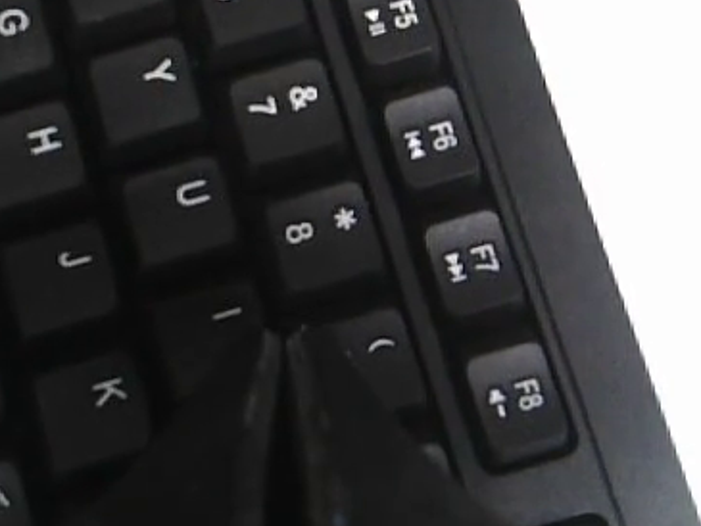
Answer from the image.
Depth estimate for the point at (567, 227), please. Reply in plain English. 14.0 cm or so.
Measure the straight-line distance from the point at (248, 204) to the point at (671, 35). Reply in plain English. Just about 7.9 cm.
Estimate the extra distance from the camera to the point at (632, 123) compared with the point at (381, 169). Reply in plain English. 2.3 cm behind.
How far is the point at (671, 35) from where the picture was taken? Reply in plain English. It's roughly 16.2 cm from the lens.
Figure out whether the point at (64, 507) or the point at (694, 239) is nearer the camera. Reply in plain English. That would be the point at (64, 507).
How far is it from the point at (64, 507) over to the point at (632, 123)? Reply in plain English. That's roughly 10.7 cm.
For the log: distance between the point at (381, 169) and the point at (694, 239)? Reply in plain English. About 5.7 cm apart.
